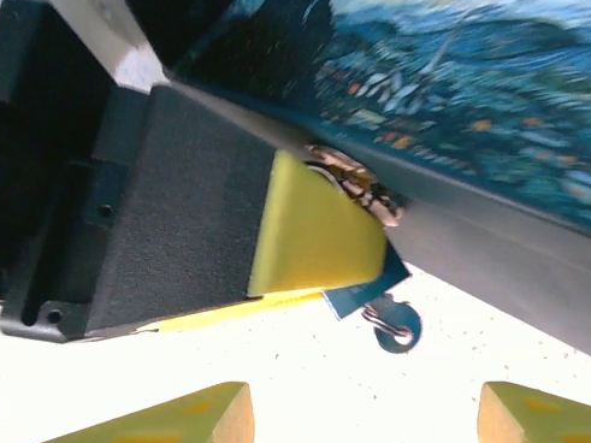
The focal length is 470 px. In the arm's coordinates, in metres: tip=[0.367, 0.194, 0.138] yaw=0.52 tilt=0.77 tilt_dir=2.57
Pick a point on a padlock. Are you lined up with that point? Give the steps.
Padlock: pixel (354, 188)
Spot straight below the gripper: (484, 360)
Offset right in the picture ≈ -0.012 m
Offset up in the picture ≈ 0.052 m
Picture right, in the arm's axes = (cos(yaw), sin(yaw)) = (cos(0.52), sin(0.52)) = (0.868, 0.497)
Picture up, in the arm's axes = (-sin(yaw), cos(yaw)) = (-0.497, 0.868)
Move = offset right × picture right + offset up × picture up = -0.012 × (0.868, 0.497) + 0.052 × (-0.497, 0.868) = (-0.036, 0.039) m
New position = tip + move = (0.367, 0.194) + (-0.036, 0.039) = (0.331, 0.233) m
Length of the move = √((-0.036)² + 0.039²) = 0.053 m
Lined up (within 0.02 m)? 0.053 ≥ 0.02, so no
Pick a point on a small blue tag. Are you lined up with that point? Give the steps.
Small blue tag: pixel (354, 297)
Spot straight below the gripper: (484, 360)
Offset right in the picture ≈ -0.016 m
Offset up in the picture ≈ 0.023 m
Picture right, in the arm's axes = (cos(yaw), sin(yaw)) = (cos(0.52), sin(0.52)) = (0.868, 0.497)
Picture up, in the arm's axes = (-sin(yaw), cos(yaw)) = (-0.497, 0.868)
Move = offset right × picture right + offset up × picture up = -0.016 × (0.868, 0.497) + 0.023 × (-0.497, 0.868) = (-0.025, 0.012) m
New position = tip + move = (0.367, 0.194) + (-0.025, 0.012) = (0.342, 0.206) m
Length of the move = √((-0.025)² + 0.012²) = 0.028 m
Lined up (within 0.02 m)? 0.028 ≥ 0.02, so no
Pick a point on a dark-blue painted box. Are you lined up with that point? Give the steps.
Dark-blue painted box: pixel (537, 93)
Spot straight below the gripper: (484, 360)
Offset right in the picture ≈ 0.036 m
Offset up in the picture ≈ 0.063 m
Picture right, in the arm's axes = (cos(yaw), sin(yaw)) = (cos(0.52), sin(0.52)) = (0.868, 0.497)
Picture up, in the arm's axes = (-sin(yaw), cos(yaw)) = (-0.497, 0.868)
Move = offset right × picture right + offset up × picture up = 0.036 × (0.868, 0.497) + 0.063 × (-0.497, 0.868) = (0.000, 0.073) m
New position = tip + move = (0.367, 0.194) + (0.000, 0.073) = (0.367, 0.267) m
Length of the move = √(0.000² + 0.073²) = 0.073 m
Lined up (within 0.02 m)? 0.073 ≥ 0.02, so no
